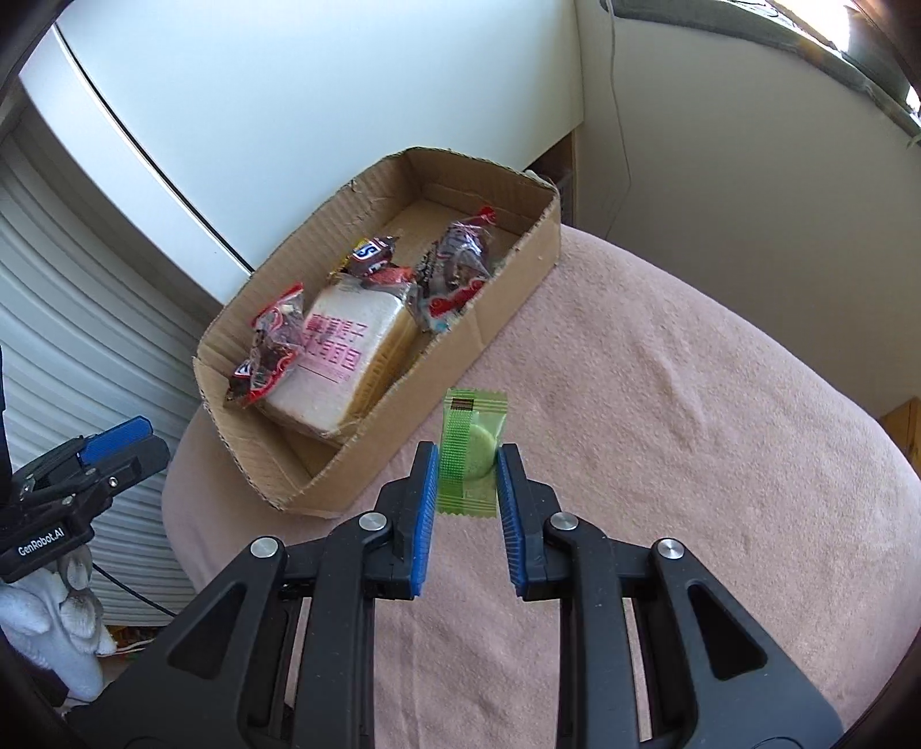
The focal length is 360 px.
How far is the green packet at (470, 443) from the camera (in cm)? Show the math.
Actual size ~ 4.7 cm
Opposite edges: (464, 514), (476, 390)
Size in pixels = sqrt((476 - 464)**2 + (514 - 390)**2) = 125 px
Distance = focal length * actual size / size in pixels = 360 * 4.7 / 125 = 13.5 cm
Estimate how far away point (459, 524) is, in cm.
19.5
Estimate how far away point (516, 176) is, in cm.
22.1
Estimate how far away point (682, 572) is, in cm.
5.5
